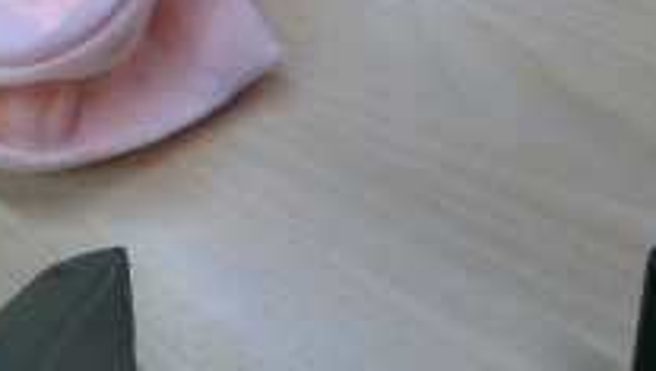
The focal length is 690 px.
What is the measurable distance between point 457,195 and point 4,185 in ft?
0.325

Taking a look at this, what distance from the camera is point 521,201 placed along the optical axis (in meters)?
0.135

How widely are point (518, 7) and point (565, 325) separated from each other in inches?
3.20

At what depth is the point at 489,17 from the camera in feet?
0.544

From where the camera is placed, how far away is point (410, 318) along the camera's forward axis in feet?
0.404

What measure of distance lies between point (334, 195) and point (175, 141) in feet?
0.129

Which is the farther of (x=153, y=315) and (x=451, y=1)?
(x=451, y=1)

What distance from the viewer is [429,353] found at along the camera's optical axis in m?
0.119

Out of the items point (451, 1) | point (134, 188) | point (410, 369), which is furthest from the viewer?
point (451, 1)

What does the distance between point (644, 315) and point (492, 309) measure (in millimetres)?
35

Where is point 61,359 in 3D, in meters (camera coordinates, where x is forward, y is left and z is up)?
(0.071, 0.028, -0.018)

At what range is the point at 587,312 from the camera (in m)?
0.120

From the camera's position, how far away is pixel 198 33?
0.158m

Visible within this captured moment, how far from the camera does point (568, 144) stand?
14.2 cm

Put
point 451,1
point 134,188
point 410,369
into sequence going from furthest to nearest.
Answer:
point 451,1 → point 134,188 → point 410,369

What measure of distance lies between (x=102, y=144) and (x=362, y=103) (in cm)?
5.7

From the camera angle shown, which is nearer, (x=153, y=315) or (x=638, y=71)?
(x=153, y=315)

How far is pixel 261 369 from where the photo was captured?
0.394 ft

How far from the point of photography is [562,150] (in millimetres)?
141

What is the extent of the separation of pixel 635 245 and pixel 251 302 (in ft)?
0.236

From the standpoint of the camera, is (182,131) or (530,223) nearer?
(530,223)

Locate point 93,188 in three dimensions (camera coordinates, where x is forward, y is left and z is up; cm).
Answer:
(14.8, 5.1, -0.1)

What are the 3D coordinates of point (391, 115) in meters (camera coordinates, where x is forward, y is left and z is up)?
(0.151, -0.014, 0.015)
